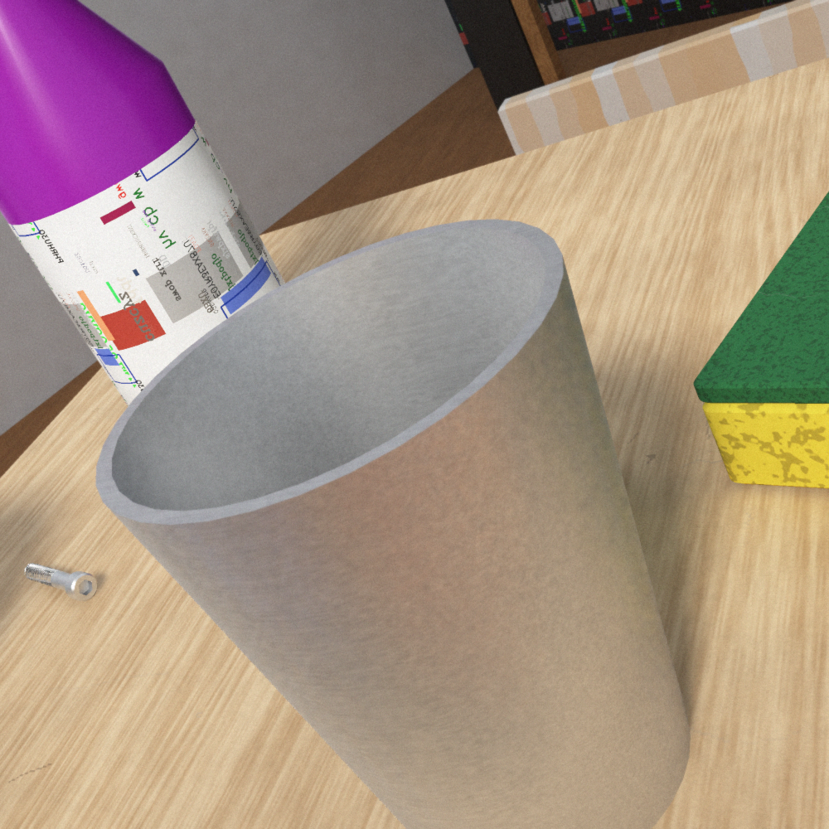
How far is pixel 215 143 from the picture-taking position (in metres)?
3.347

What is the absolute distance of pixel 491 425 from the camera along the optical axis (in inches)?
6.59

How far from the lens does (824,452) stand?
26.7 cm

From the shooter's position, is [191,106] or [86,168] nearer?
[86,168]

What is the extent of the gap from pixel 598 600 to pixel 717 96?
0.382m

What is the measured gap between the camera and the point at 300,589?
0.173m

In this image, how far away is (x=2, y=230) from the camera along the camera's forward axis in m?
2.959

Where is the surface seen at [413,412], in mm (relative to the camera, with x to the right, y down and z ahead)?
(0, 0, 244)

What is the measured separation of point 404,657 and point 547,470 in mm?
36

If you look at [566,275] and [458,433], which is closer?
[458,433]

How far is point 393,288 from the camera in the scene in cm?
23.3

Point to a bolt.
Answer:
(64,581)

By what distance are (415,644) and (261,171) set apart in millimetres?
3389

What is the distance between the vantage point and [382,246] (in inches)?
9.05

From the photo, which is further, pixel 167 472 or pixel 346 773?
pixel 346 773

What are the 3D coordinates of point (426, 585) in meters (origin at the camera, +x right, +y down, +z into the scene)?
(0.002, 0.025, 0.174)

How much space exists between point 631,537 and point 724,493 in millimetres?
94

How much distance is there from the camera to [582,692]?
7.73 inches
